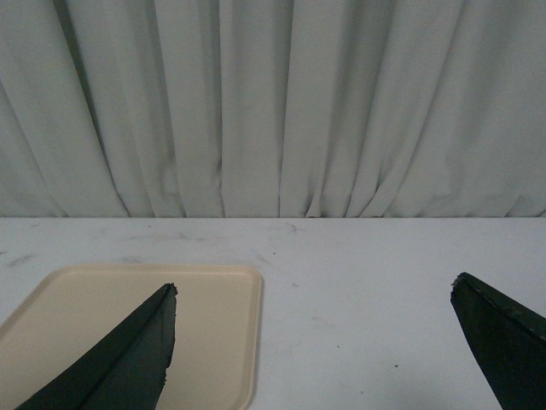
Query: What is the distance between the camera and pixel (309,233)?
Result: 59.3 cm
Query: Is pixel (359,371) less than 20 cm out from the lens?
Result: no
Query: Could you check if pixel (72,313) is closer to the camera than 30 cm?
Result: no
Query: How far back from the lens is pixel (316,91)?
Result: 47.3 cm
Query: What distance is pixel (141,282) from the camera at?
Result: 48.5 cm
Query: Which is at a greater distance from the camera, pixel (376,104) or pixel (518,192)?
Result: pixel (518,192)
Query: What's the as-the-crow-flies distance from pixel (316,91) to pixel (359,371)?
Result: 35.7 cm
